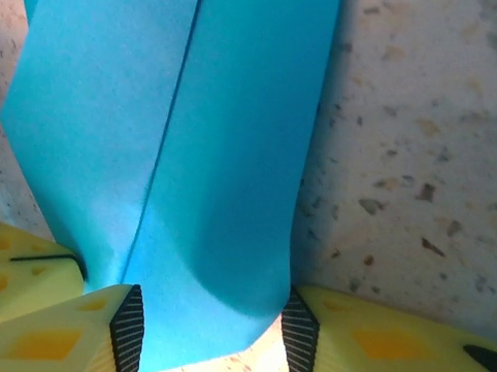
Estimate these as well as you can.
The bright blue pointed paper plane at pixel column 158, row 113 lies ahead of the gripper tips, along the gripper axis, by 25 millimetres.
In my own camera frame, to point at the bright blue pointed paper plane at pixel column 158, row 113 I have to go up.
The side of the gripper that the bright blue pointed paper plane at pixel column 158, row 113 is on is the left.
